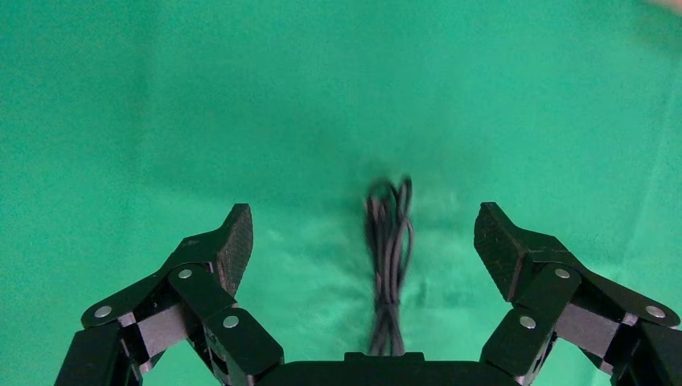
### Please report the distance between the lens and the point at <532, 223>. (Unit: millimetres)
About 245 millimetres

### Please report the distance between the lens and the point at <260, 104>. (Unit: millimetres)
About 205 millimetres

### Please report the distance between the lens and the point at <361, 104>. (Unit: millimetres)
About 215 millimetres

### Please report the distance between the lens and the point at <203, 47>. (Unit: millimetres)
About 196 millimetres

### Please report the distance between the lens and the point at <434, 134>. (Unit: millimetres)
About 225 millimetres

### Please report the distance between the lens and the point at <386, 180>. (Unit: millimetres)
About 223 millimetres

